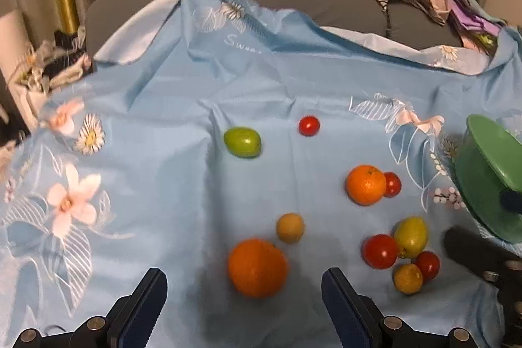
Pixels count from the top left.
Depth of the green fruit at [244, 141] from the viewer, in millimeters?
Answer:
272 mm
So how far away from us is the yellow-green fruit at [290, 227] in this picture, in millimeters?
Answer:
213 mm
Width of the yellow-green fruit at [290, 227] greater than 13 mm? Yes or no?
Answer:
yes
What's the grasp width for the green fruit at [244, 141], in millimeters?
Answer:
40 mm
